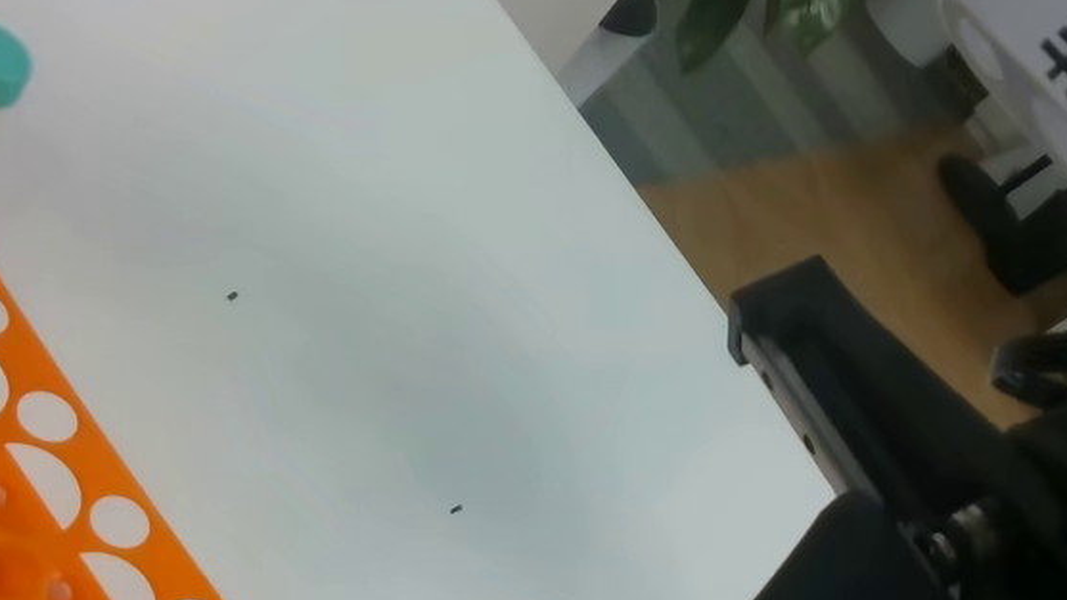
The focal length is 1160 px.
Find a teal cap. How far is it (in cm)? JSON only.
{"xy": [4, 66], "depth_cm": 29.1}
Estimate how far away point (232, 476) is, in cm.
41.9
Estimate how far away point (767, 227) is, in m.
2.863
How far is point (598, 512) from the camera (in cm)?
55.4
